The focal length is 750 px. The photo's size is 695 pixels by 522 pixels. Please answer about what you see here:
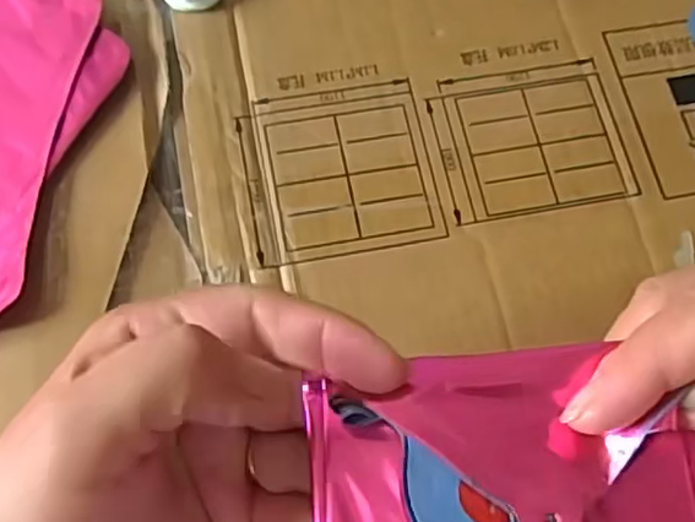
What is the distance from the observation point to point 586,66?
14.13 inches

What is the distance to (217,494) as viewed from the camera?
0.214 m

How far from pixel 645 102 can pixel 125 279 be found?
25.0cm

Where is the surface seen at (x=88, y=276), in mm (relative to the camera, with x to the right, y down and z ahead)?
(-107, 6, 312)

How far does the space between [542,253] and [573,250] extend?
0.044 ft

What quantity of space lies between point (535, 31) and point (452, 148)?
0.259ft

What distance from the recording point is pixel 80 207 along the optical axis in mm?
322

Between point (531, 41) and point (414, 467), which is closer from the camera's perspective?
point (414, 467)

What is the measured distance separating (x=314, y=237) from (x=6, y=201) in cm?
13.0

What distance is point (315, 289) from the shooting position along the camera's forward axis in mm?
317

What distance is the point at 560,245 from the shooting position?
1.076ft

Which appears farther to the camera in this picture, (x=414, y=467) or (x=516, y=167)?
(x=516, y=167)

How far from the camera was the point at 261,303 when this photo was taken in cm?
20.2

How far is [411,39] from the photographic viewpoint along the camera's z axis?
361mm

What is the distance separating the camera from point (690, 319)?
0.177 m

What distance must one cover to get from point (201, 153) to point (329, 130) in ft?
0.192

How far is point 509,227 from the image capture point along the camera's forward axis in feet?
1.083

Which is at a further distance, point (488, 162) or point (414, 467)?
point (488, 162)

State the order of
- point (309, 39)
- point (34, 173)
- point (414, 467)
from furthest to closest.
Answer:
point (309, 39)
point (34, 173)
point (414, 467)

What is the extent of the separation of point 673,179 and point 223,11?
0.735 ft

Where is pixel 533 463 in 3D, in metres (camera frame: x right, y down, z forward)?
(0.045, 0.049, 0.186)

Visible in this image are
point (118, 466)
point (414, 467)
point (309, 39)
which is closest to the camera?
point (118, 466)

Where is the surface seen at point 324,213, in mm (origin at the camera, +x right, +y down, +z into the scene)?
(-10, -21, 328)
